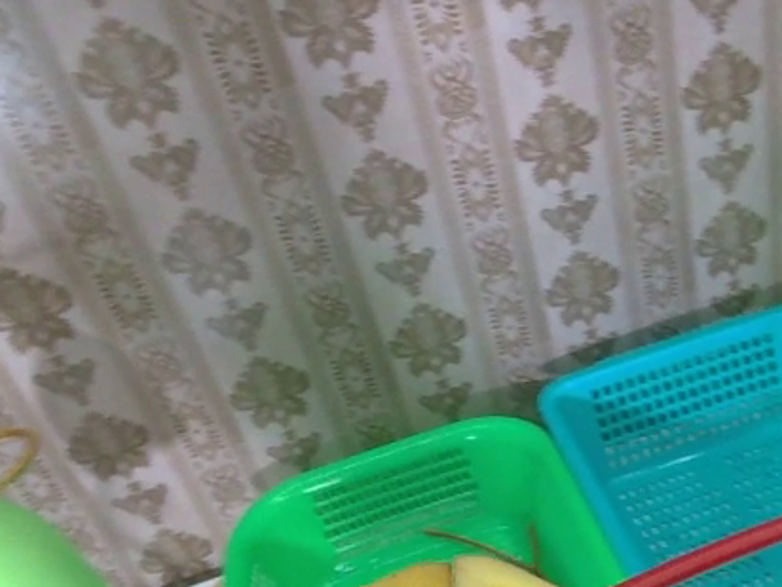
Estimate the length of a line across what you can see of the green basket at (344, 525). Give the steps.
Physical span ~ 27.0 cm
Edges: (228, 550), (583, 499)
Apparent span = sqrt((583 - 228)**2 + (550 - 499)**2) = 359 px
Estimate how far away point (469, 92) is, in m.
0.547
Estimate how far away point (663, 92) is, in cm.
57.9
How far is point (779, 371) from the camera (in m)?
0.652
